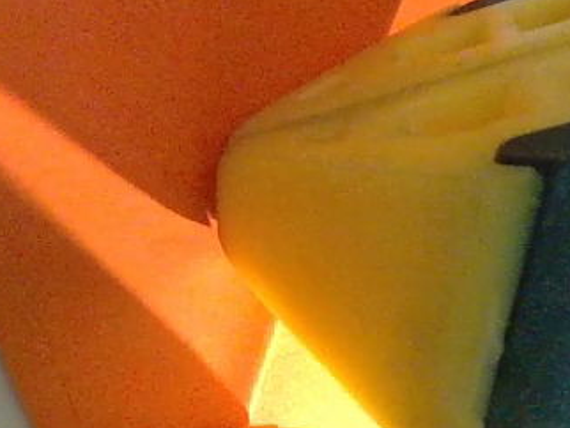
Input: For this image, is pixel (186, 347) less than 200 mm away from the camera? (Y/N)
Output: Y
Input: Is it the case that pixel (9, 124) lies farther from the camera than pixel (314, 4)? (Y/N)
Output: N
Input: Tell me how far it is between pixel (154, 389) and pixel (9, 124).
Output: 35 mm
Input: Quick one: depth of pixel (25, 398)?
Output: 72 mm
